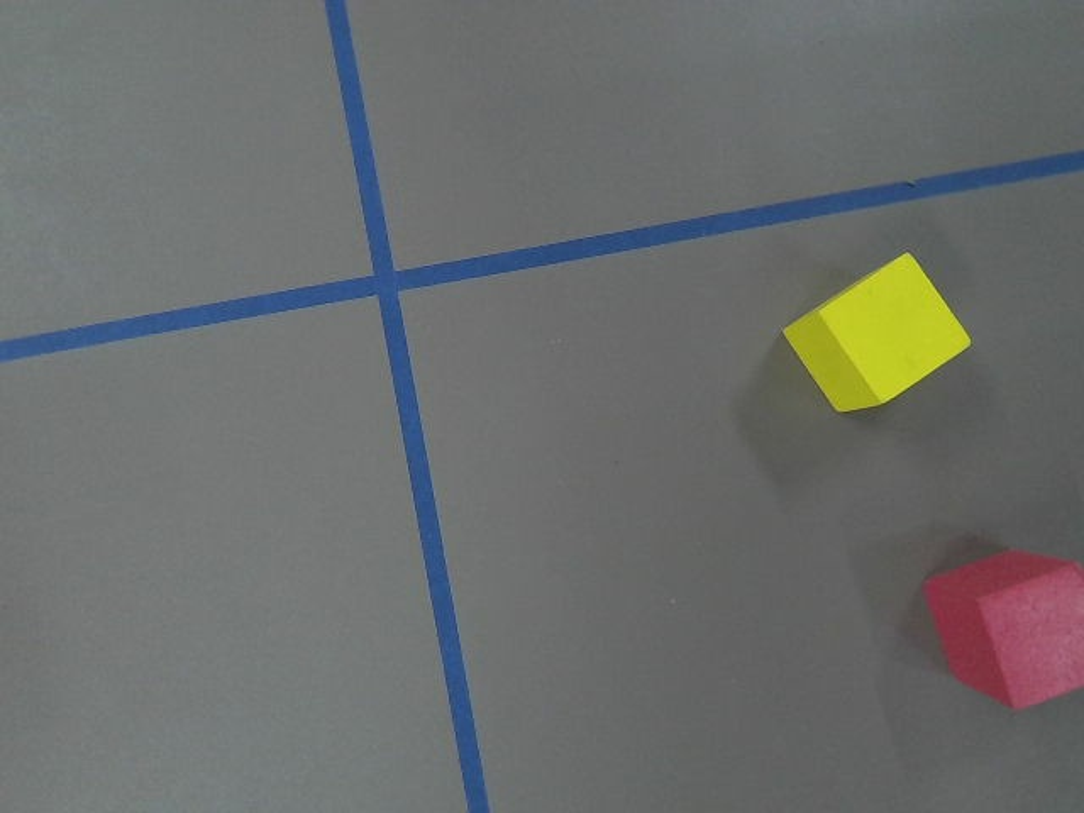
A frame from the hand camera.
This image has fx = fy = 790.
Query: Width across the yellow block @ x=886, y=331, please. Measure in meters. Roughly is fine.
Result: Roughly 0.07 m.
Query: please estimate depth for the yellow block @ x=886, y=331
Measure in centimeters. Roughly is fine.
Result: Roughly 34 cm.
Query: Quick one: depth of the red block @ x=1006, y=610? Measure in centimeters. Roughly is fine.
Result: Roughly 34 cm.
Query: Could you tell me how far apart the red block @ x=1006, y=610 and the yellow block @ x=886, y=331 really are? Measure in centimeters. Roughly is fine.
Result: Roughly 13 cm.
